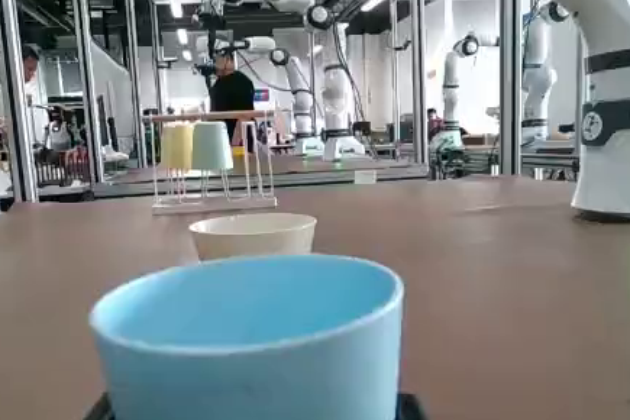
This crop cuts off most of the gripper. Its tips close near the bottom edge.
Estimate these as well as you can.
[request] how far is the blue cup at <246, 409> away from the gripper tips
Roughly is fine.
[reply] 56 millimeters
